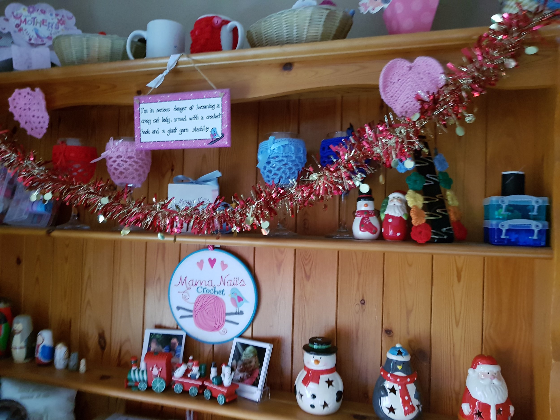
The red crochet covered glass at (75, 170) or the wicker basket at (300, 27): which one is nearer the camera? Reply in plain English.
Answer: The wicker basket, by the look of it.
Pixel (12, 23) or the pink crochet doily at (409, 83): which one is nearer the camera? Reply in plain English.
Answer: The pink crochet doily at (409, 83), by the look of it.
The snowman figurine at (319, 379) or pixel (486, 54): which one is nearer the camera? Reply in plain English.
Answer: Pixel (486, 54), by the look of it.
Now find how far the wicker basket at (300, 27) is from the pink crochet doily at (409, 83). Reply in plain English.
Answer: roughly 21.7 cm
